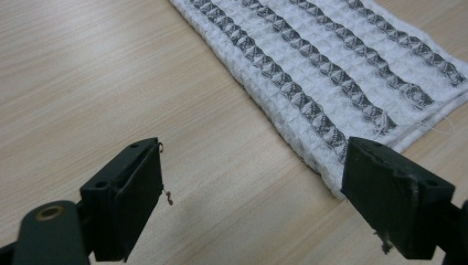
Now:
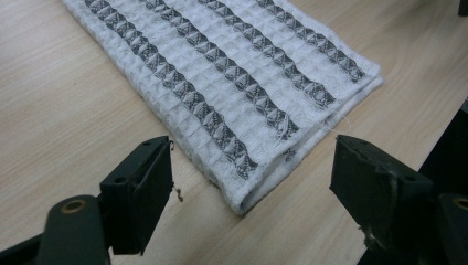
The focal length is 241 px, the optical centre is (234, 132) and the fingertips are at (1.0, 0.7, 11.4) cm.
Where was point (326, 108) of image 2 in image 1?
[424, 109]
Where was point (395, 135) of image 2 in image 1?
out of view
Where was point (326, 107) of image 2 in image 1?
[424, 108]
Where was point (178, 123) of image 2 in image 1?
[279, 108]
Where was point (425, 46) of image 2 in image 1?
out of view
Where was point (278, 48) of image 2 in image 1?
[370, 48]
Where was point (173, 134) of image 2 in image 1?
[273, 118]
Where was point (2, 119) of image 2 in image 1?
[119, 95]
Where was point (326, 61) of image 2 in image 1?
[421, 63]
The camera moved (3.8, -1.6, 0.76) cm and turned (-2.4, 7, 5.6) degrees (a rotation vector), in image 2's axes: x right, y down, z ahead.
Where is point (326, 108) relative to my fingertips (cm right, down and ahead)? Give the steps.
In image 1: (424, 109)
Lens distortion: small
Corrected for the turn = (424, 109) rotated by (2.4, -7, -5.6) degrees = (378, 85)
Parallax in x = 378 - 326 = 52 px
Pixels from centre = 378 - 234 = 144 px
Depth = (focal length * move right - pixels from centre * move ahead) / parallax = (241 * 3.8 - 144 * 0.76) / 52 = (915.8 - 109.44) / 52 = 806.36 / 52 = 15.5 cm
Right of the camera = (x - centre x) * depth / focal length = (326 - 234) * 15.5 / 241 = 5.9 cm
Down from the camera = (y - centre y) * depth / focal length = (108 - 132) * 15.5 / 241 = -1.5 cm
Offset = (right, down, depth) - fingertips = (5.9, -1.5, 15.5) - (1.0, 0.7, 11.4) = (4.9, -2.2, 4.1) cm
Between the fingers? no
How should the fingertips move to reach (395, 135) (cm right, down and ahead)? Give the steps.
In image 1: out of view, so can't triangulate
Depth: about 14.3 cm
Right of the camera: about 9.7 cm
Down from the camera: about 0.1 cm
Offset = (right, down, depth) - fingertips = (9.7, 0.1, 14.3) - (1.0, 0.7, 11.4) = (8.7, -0.6, 2.9) cm
Between the fingers? no
